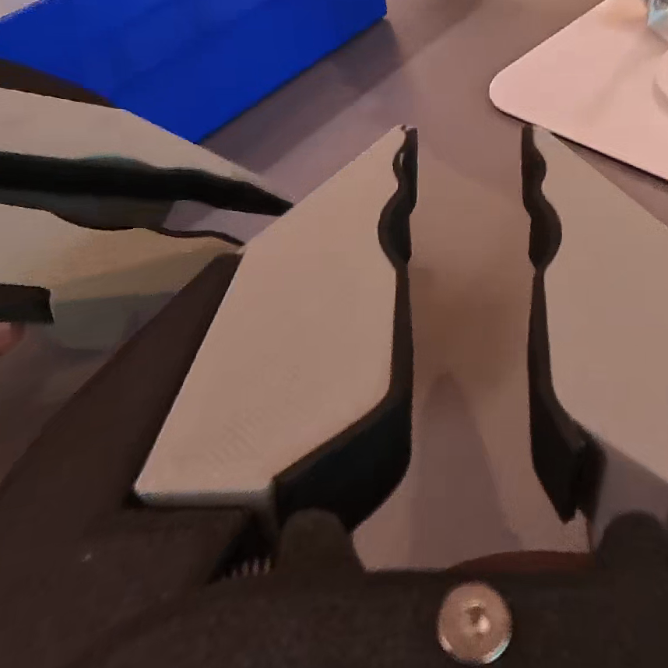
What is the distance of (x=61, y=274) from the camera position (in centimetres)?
18.3

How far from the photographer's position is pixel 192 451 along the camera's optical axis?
0.076 meters

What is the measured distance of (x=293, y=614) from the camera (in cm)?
5.8

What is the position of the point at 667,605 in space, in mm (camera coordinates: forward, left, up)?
(52, -28, -21)

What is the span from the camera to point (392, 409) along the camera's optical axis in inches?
2.97

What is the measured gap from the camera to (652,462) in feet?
0.211

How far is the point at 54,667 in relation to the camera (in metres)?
0.064

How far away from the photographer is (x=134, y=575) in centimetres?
6.8

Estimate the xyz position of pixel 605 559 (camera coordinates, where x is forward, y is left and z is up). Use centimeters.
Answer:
(5.9, -2.6, -2.0)

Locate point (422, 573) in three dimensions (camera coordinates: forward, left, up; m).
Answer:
(0.058, -0.009, -0.019)

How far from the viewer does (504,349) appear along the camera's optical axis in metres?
0.220

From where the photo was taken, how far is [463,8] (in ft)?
1.253
